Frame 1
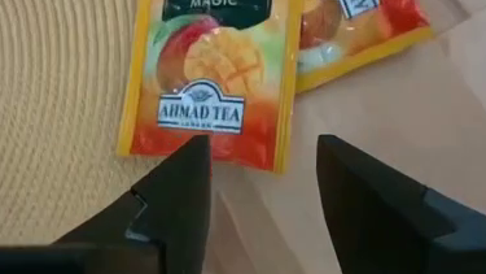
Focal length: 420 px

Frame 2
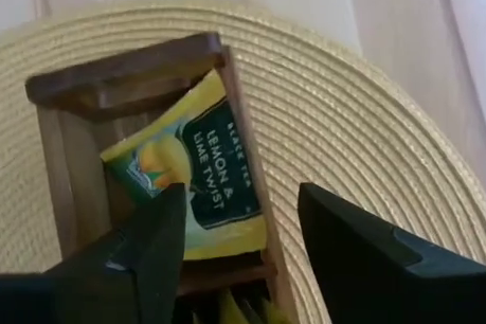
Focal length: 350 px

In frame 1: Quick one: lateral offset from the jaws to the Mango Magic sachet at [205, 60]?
2.0 centimeters left

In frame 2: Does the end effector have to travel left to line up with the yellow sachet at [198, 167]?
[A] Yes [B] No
[A]

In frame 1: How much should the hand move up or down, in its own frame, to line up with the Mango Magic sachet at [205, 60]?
1.2 centimeters up

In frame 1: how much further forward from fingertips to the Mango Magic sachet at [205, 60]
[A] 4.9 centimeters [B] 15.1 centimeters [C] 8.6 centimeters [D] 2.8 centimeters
[A]

